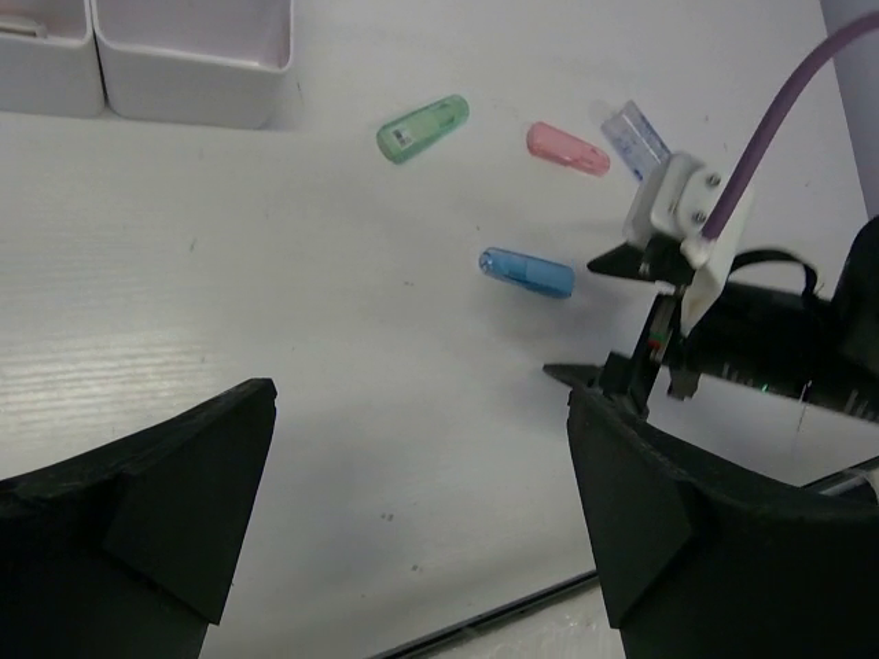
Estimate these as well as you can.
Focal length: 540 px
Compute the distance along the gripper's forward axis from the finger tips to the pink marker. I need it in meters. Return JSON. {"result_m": 0.331}
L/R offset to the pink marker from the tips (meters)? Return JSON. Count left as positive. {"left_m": -0.097}
